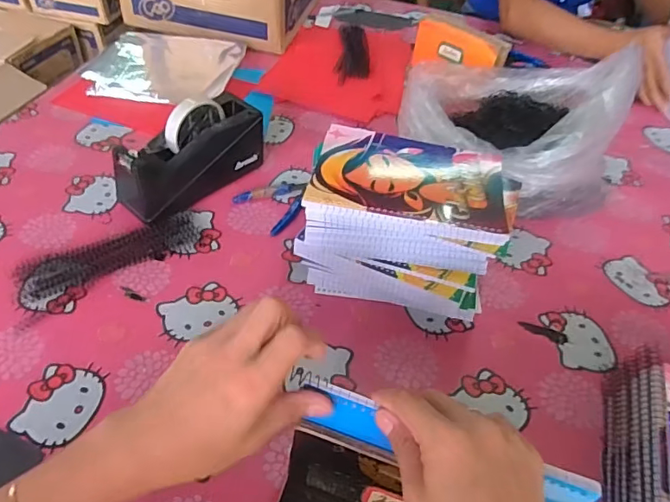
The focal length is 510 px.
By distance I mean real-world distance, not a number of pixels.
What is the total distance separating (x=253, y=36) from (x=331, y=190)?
2.056 ft

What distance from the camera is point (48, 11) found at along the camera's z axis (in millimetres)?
2222

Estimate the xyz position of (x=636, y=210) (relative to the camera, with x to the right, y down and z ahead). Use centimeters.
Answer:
(44.2, -5.9, 77.2)

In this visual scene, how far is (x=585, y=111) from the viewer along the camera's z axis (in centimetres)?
65.8

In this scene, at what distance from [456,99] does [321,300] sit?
409mm

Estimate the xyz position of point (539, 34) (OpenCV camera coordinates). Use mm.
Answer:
(424, -451, 1085)

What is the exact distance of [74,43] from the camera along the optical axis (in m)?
2.122

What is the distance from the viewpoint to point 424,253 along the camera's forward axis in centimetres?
55.9

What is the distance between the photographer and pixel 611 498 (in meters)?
0.457

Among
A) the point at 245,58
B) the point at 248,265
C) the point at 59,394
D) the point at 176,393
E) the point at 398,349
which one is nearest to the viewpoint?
the point at 176,393

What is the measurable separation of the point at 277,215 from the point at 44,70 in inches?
71.30

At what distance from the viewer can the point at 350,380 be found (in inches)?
20.82

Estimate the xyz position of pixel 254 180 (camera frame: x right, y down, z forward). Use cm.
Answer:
(-11.8, -10.3, 73.2)

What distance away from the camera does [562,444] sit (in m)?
0.505

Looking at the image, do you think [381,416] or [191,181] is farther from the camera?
[191,181]

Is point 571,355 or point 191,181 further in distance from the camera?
point 191,181

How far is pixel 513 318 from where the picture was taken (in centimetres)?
60.5

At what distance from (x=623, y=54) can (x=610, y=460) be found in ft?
1.628

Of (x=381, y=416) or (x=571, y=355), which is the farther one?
(x=571, y=355)

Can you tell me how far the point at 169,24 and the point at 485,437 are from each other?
102.8 centimetres

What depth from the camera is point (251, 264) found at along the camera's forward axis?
62.5cm

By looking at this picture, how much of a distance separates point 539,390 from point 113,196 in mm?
584

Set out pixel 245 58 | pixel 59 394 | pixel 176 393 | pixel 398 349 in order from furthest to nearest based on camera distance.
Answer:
pixel 245 58 → pixel 398 349 → pixel 59 394 → pixel 176 393
